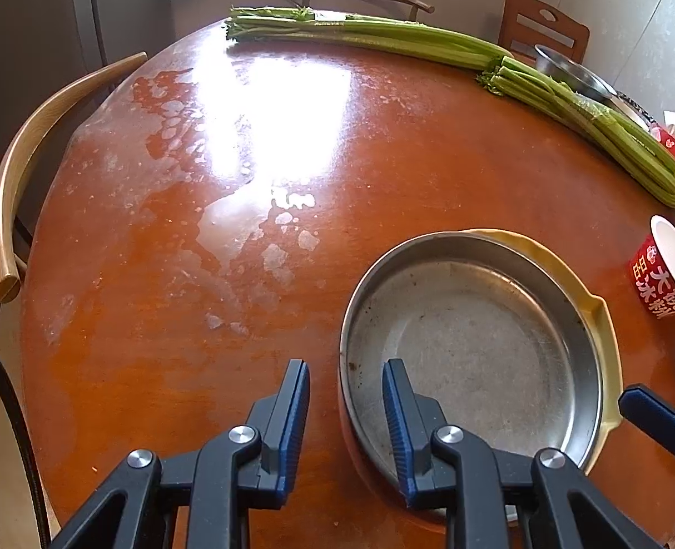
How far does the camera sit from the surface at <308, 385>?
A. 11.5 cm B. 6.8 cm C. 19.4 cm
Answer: A
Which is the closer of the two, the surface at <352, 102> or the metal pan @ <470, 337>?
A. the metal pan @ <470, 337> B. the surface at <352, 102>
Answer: A
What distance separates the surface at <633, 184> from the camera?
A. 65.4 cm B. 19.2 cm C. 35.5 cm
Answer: C
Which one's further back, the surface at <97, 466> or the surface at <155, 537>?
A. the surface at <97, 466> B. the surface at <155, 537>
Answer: A
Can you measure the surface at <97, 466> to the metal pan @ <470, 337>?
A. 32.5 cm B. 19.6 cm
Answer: B
